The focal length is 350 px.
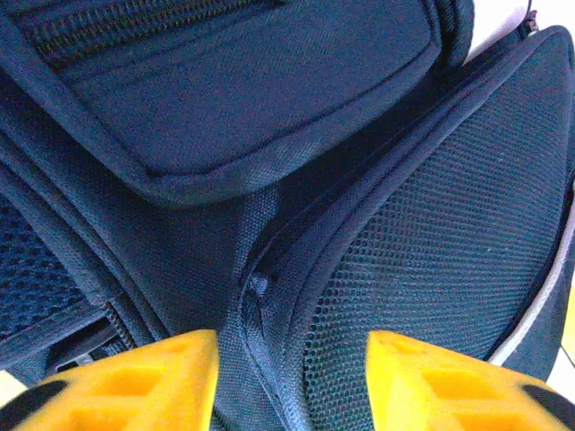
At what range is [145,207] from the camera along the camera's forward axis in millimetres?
94

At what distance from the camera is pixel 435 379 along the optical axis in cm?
7.1

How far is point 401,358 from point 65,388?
6.5 cm

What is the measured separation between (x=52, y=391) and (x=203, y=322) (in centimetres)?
4.7

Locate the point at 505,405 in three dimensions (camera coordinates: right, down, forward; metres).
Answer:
(0.038, 0.033, 0.060)

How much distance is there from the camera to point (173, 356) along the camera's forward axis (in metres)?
0.073

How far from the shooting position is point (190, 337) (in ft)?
0.270

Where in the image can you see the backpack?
[269,117]

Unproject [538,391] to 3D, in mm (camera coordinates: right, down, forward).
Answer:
(46, 32, 64)

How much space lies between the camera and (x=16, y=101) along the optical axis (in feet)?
0.246

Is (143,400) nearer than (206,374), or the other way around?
(143,400)

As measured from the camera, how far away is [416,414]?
6.7cm

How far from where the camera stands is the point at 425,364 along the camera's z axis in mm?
73

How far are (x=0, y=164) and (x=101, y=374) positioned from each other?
51 millimetres

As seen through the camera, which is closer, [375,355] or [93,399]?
[93,399]

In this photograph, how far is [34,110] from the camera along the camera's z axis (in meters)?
0.077

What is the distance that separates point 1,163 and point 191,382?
0.063 m
